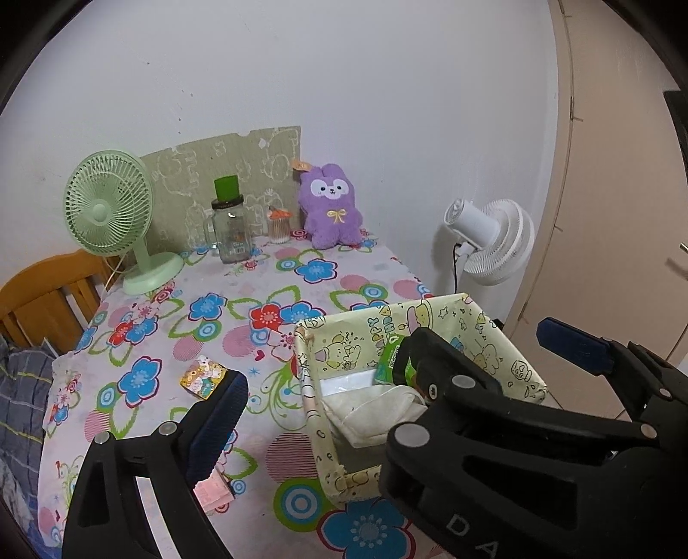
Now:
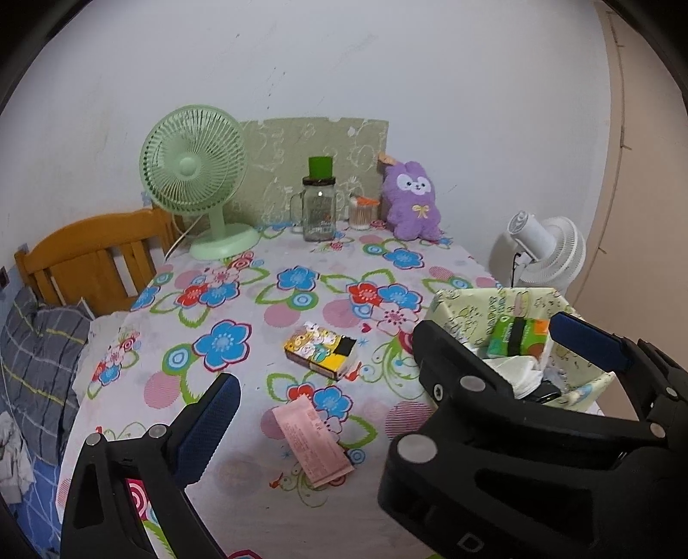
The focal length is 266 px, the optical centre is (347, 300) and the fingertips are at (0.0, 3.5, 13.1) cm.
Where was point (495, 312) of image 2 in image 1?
[381, 333]
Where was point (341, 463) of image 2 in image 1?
[223, 493]
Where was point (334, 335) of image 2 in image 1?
[221, 368]
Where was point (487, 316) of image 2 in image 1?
[372, 338]
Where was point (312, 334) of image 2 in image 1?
[203, 369]
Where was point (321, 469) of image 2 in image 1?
[206, 497]
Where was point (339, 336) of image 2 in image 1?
[224, 369]
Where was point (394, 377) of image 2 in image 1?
[279, 407]
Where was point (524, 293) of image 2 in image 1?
[420, 305]
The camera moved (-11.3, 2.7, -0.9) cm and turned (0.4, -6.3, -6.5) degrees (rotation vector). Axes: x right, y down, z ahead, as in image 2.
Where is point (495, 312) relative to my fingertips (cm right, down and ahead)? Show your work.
Match in image 1: (381, 333)
Lens distortion: too large to triangulate
Estimated depth ≈ 27.7 cm
Right of the camera ≈ 17.5 cm
Down from the camera ≈ 1.4 cm
From the fingertips = (right, down, depth) - fingertips = (17.5, 1.4, 27.7) - (0.0, 3.5, 13.1) = (17.5, -2.1, 14.6) cm
Would closing now pinch that exact spot? no
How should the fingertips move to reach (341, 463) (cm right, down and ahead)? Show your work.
Match in image 1: (223, 493)
Lens distortion: too large to triangulate
Estimated depth ≈ 20.3 cm
Right of the camera ≈ -0.5 cm
Down from the camera ≈ 14.4 cm
From the fingertips = (right, down, depth) - fingertips = (-0.5, 14.4, 20.3) - (0.0, 3.5, 13.1) = (-0.5, 10.9, 7.2) cm
Would closing now pinch that exact spot? no
